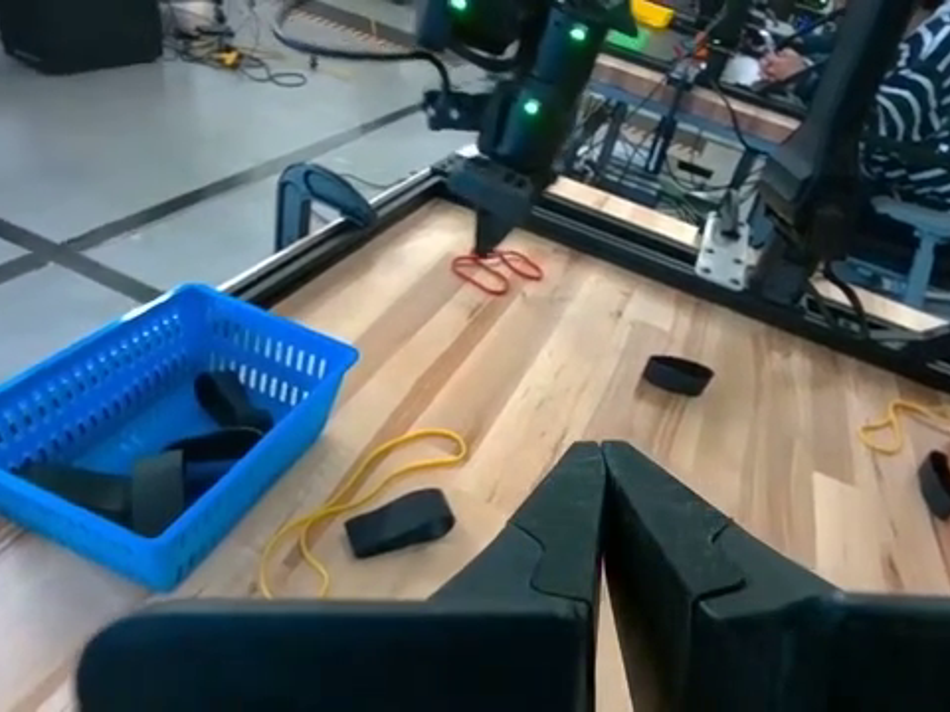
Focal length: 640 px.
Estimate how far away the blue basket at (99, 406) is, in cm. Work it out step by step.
True size ≈ 14.8 cm
Edges: (30, 529), (243, 303)
Size in pixels = √((243 - 30)² + (529 - 303)²) = 311 px
Distance from the camera = focal length · true size / size in pixels = 640 · 14.8 / 311 = 30.5 cm
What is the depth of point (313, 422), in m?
0.346
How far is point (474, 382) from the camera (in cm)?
45.3
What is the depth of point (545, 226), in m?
0.667
